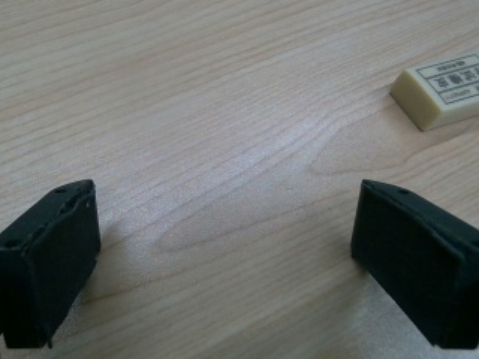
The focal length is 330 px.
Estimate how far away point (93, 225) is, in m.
0.085
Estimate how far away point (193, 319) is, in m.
0.093
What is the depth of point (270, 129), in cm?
12.4
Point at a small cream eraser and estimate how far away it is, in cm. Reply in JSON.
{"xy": [445, 91], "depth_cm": 11.5}
